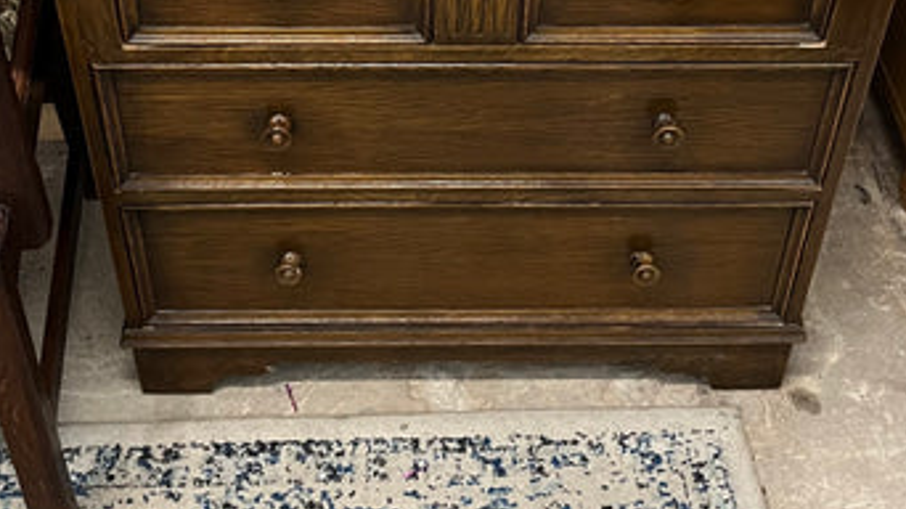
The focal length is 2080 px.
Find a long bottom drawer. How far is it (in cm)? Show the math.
Position in the image: (456, 258)
Edges: (133, 263), (785, 258)
Size in the image = √((785 - 133)² + (263 - 258)²) = 652 px
Physical size ≈ 66.0 cm
Depth = focal length × physical size / size in the image = 2080 × 66.0 / 652 = 210.6 cm
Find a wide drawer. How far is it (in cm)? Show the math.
Position in the image: (467, 123)
Edges: (107, 123), (833, 117)
Size in the image = √((833 - 107)² + (123 - 117)²) = 726 px
Physical size ≈ 68.7 cm
Depth = focal length × physical size / size in the image = 2080 × 68.7 / 726 = 196.8 cm
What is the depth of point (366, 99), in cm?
195.1
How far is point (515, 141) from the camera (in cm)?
198.8
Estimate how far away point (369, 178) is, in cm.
202.0
